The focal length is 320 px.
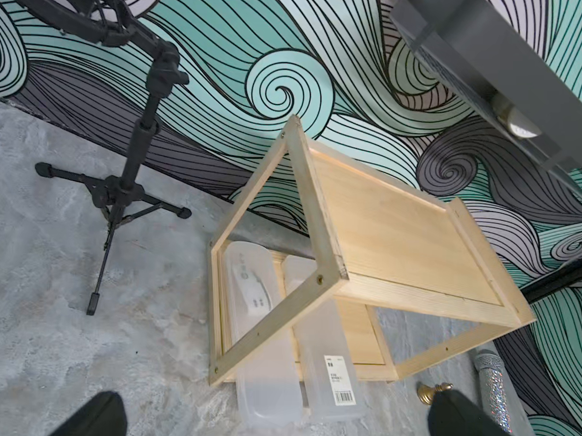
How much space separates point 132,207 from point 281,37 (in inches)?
11.22

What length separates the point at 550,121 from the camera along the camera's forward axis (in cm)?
32.5

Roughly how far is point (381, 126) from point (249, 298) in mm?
318

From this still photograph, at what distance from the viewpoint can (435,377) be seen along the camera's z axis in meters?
0.59

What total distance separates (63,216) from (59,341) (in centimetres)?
14.1

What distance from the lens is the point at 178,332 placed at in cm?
36.7

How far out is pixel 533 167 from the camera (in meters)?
0.58

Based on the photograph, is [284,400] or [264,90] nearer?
[284,400]

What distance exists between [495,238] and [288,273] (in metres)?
0.50

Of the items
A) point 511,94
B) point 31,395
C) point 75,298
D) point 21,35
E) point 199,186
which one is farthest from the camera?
point 199,186

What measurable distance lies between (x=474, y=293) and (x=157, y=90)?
379 mm

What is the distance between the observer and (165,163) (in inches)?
20.39

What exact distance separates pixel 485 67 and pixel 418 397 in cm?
47.1

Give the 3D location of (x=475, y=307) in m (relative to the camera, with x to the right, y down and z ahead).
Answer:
(0.193, 0.089, 0.346)

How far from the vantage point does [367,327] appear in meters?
0.53

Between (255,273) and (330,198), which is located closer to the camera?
(330,198)

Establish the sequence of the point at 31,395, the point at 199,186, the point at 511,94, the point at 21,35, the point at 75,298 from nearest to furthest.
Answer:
the point at 31,395 → the point at 511,94 → the point at 75,298 → the point at 21,35 → the point at 199,186

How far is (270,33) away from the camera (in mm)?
411

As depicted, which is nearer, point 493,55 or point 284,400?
point 493,55

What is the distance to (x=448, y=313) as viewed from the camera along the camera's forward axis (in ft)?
1.01

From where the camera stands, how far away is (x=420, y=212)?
16.63 inches

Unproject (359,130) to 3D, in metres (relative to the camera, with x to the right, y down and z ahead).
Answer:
(0.106, -0.128, 0.512)

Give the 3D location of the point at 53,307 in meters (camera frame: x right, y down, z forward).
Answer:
(-0.238, 0.084, 0.311)
